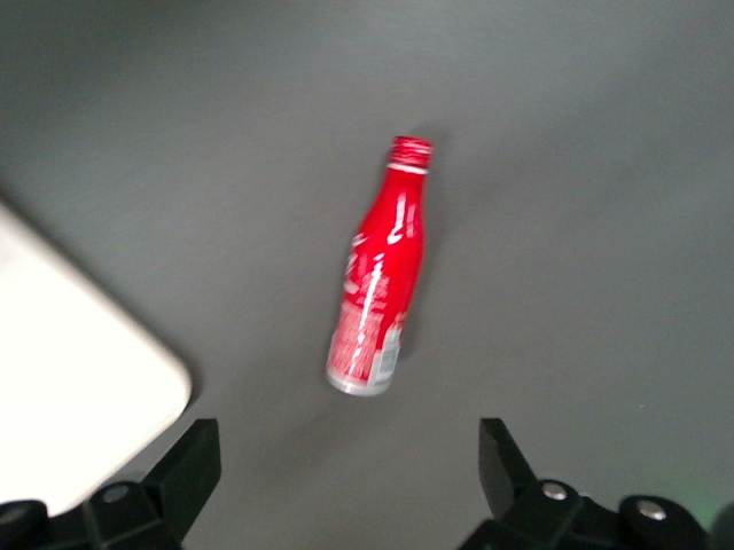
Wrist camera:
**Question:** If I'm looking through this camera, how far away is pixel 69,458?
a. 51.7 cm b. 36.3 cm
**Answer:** b

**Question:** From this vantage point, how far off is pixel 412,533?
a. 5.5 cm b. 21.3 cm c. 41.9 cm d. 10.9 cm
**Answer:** c

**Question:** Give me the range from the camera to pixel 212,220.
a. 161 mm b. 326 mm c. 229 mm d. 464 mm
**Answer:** b

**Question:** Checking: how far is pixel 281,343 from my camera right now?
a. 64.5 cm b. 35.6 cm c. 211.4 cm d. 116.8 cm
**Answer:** b

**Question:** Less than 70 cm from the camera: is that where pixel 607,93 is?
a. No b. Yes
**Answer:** b

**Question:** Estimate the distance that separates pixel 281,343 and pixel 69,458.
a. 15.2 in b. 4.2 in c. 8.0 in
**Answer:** c

